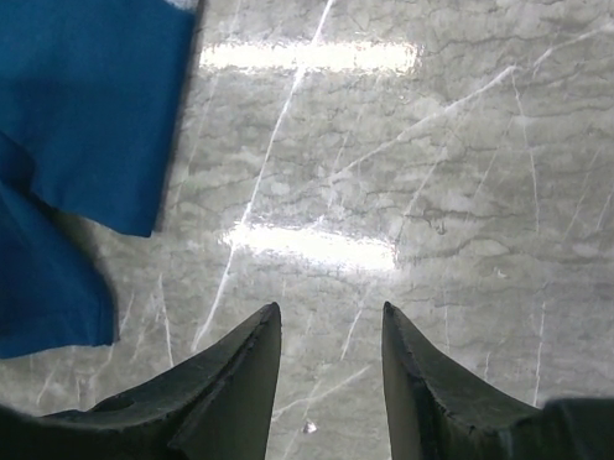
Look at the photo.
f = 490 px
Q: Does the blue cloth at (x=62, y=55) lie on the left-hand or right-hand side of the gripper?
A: Left
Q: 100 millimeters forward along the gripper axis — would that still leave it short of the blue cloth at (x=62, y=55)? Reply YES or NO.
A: YES
